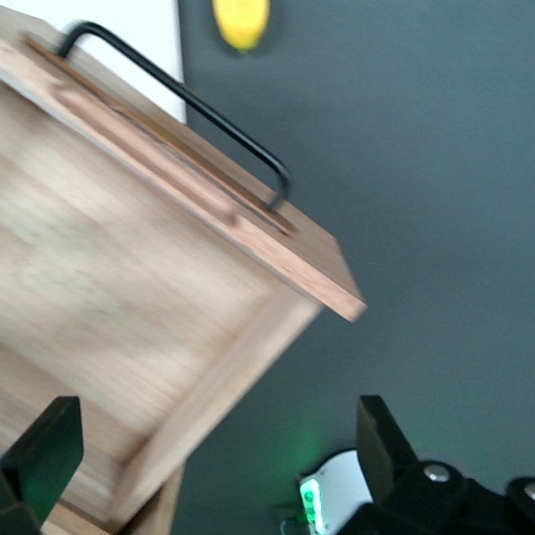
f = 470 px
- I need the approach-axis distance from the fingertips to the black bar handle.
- 14.9 cm
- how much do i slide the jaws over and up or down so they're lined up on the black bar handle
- left by 8.7 cm and up by 16.7 cm
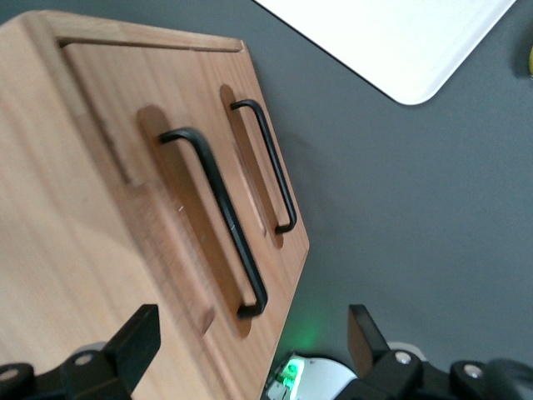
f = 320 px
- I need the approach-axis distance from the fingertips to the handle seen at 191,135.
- 8.0 cm
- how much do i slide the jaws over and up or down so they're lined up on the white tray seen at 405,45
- right by 17.6 cm and up by 21.3 cm
